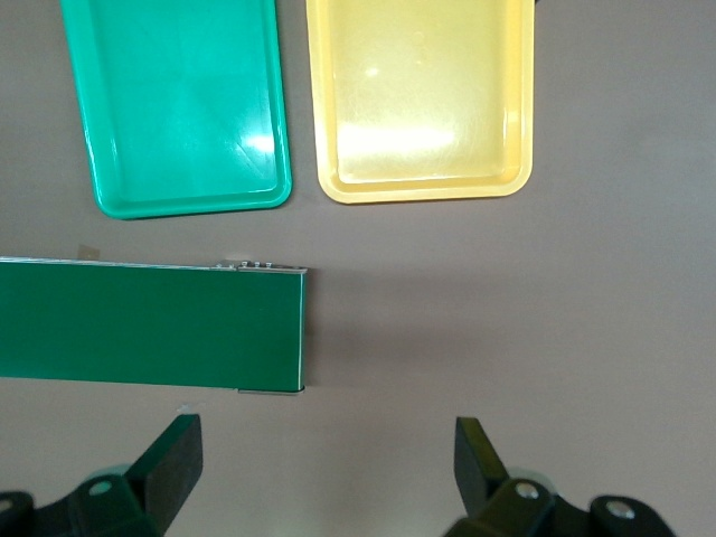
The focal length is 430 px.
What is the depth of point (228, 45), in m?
0.535
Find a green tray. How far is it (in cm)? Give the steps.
Position in the image: (177, 77)
Endpoints: (81, 112), (282, 92)
Apparent span = sqrt((282 - 81)^2 + (112 - 92)^2) = 202 px
True span: about 25.1 cm
Distance = focal length * true span / apparent span = 430 * 25.1 / 202 = 53.4 cm
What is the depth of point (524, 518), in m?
0.095
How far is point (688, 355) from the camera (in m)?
0.594
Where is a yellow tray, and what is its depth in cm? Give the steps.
Position in the image: (421, 81)
Endpoints: (314, 101), (531, 101)
Apparent span = 531 - 314 = 217 px
True span: about 26.3 cm
Distance = focal length * true span / apparent span = 430 * 26.3 / 217 = 52.1 cm
